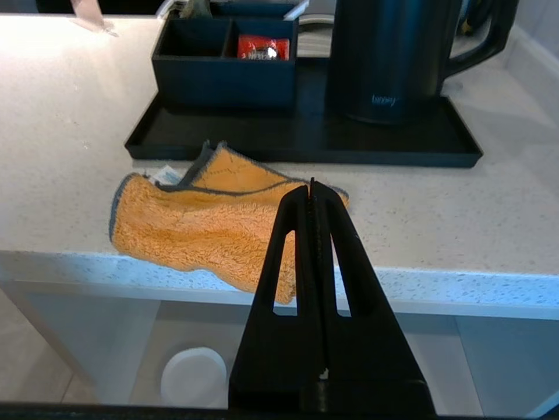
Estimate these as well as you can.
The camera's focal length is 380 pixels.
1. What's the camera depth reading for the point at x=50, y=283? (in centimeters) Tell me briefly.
31.6 cm from the camera.
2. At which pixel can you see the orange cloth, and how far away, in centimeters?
x=196, y=227, 27.7 cm
